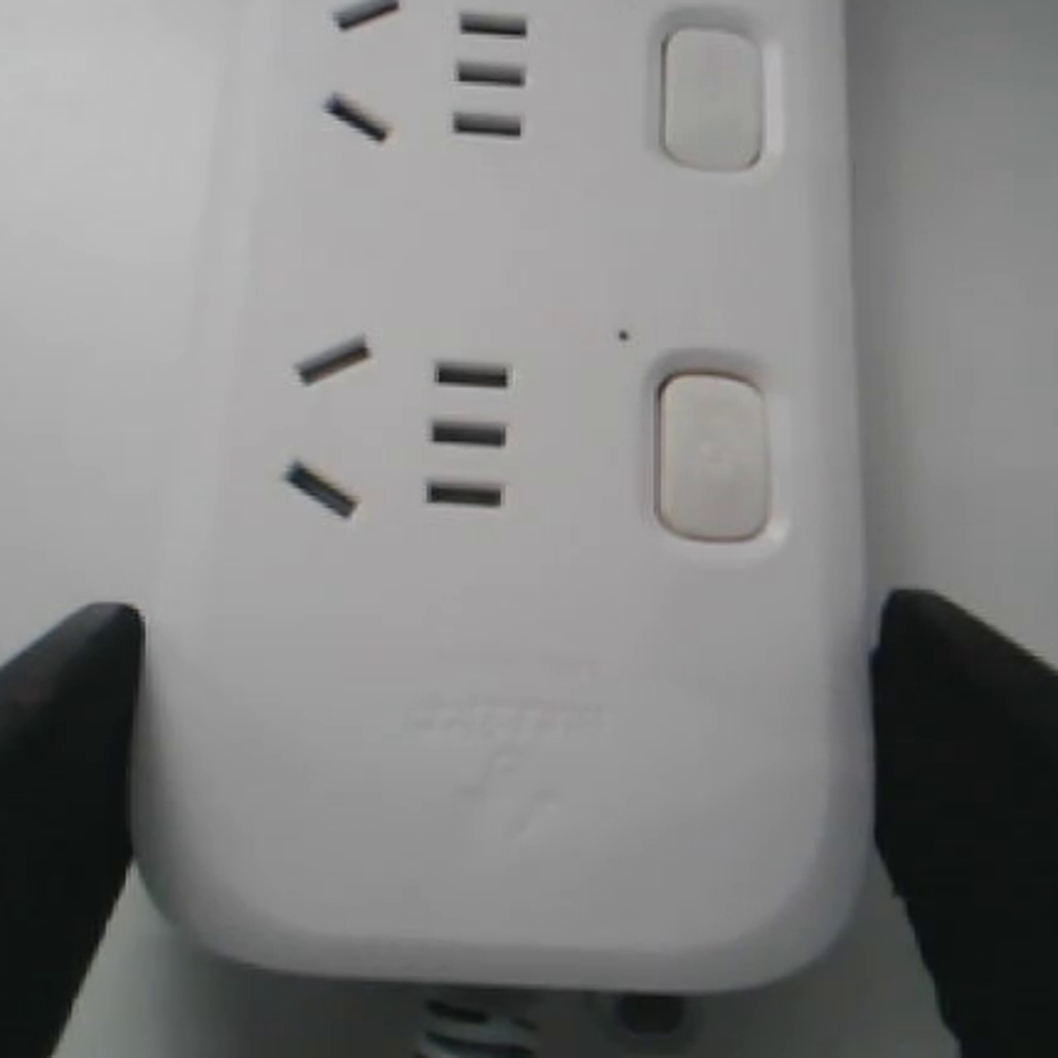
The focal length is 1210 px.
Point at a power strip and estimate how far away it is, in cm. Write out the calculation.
Pixel: (504, 711)
Edges: (188, 432), (854, 432)
Apparent size = 854 - 188 = 666 px
Physical size ~ 6.6 cm
Depth = focal length * physical size / apparent size = 1210 * 6.6 / 666 = 12.0 cm
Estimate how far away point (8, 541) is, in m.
0.14
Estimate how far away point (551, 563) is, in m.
0.12
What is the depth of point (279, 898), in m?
0.10
